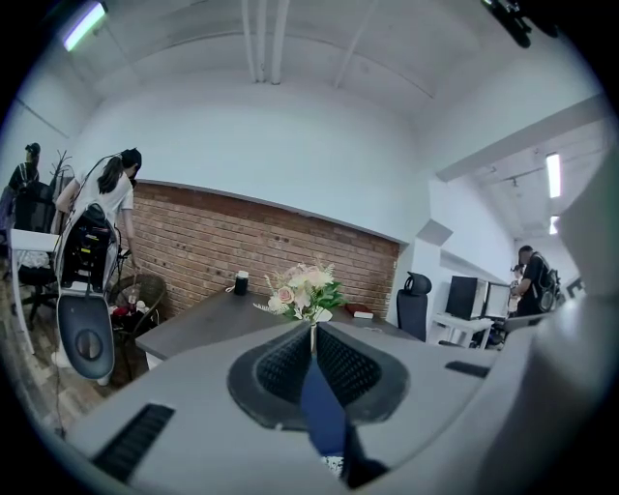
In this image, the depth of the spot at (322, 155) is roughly 1094 millimetres.
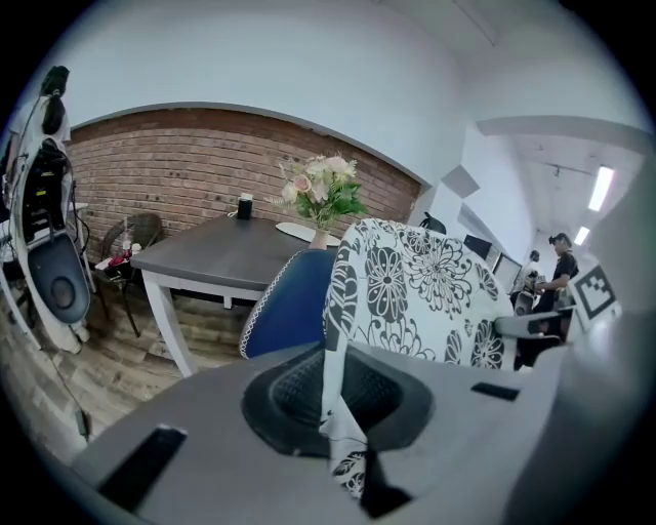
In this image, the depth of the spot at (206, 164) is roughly 788 millimetres.
